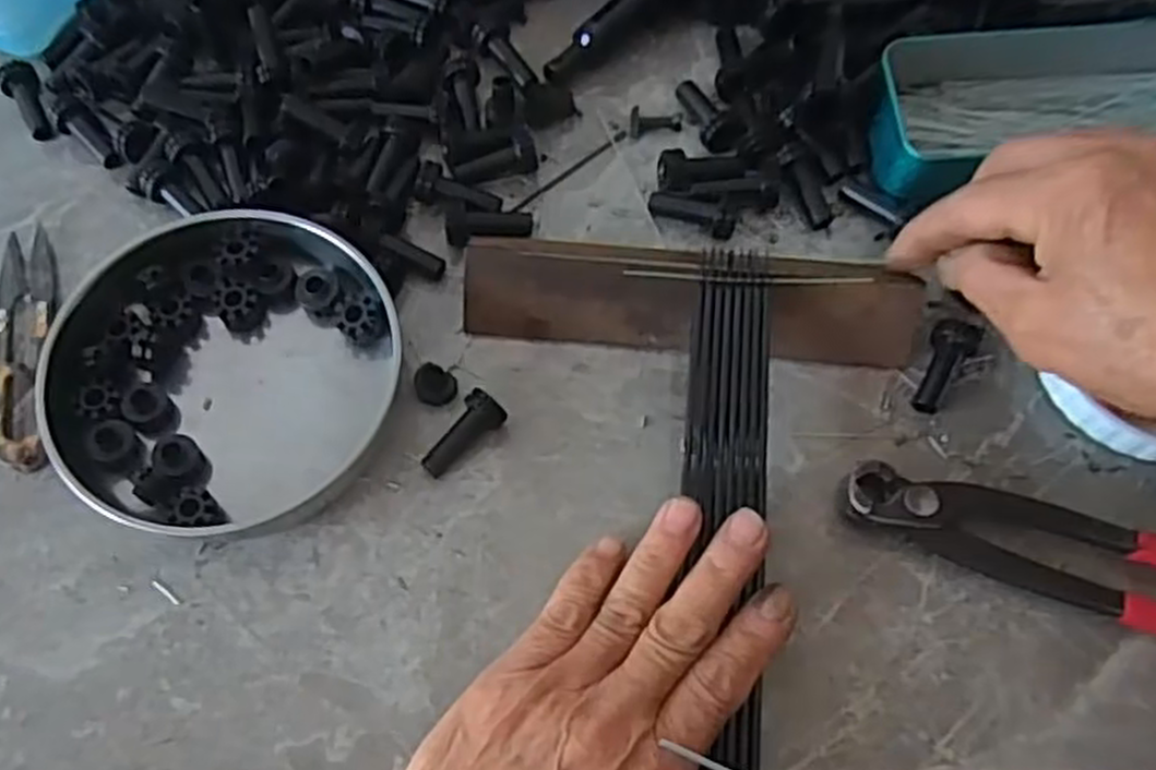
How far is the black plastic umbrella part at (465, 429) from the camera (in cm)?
34.7
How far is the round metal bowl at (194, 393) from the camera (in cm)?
35.4
